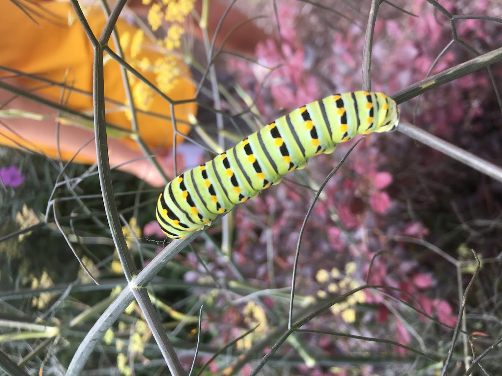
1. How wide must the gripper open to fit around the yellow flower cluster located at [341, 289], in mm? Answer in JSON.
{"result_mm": 20}
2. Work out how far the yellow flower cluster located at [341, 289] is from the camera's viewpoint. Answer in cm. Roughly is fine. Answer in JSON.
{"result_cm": 17}
